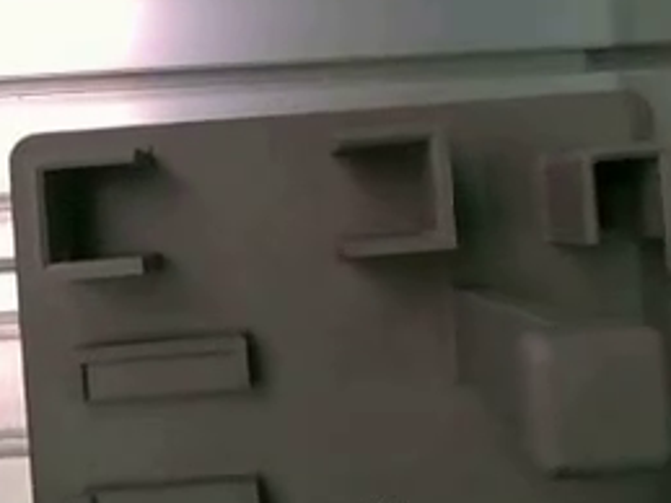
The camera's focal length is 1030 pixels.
**Please compute the straight-line distance between pixel (299, 97) and pixel (452, 55).
[A] 0.030 metres
[B] 0.055 metres
[C] 0.016 metres
[D] 0.100 metres**
B

**how far away is pixel (6, 11) from pixel (221, 141)
[A] 0.087 metres
[B] 0.183 metres**
A

**Depth estimate for pixel (255, 421), please.
[A] 0.486 metres
[B] 0.345 metres**
B

**How much distance lies between pixel (255, 421) and pixel (371, 496), point to point?
[A] 0.047 metres
[B] 0.026 metres**
A

**the camera and pixel (221, 141) more than 0.21 metres apart?
[A] Yes
[B] No**
A

**In this picture, how far from the camera is pixel (299, 97)?
[A] 0.097 metres
[B] 0.663 metres
[C] 0.185 metres
[D] 0.350 metres**
D

**Pixel (6, 11) — depth?
[A] 0.341 metres
[B] 0.159 metres**
A

